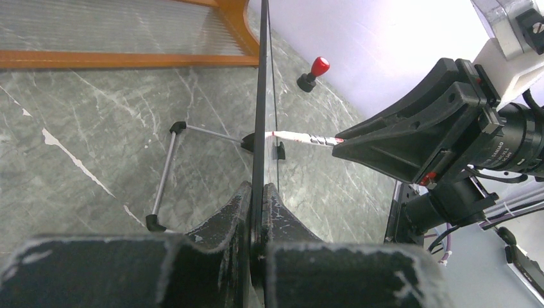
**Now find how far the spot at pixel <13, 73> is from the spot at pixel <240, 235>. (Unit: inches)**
14.2

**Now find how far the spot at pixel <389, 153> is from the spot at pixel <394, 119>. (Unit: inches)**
1.3

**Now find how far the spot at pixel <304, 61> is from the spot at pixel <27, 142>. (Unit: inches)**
24.0

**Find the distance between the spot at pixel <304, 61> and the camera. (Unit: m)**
0.724

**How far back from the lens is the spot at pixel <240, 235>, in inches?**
3.1

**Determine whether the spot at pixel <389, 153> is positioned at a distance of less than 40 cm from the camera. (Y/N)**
Y

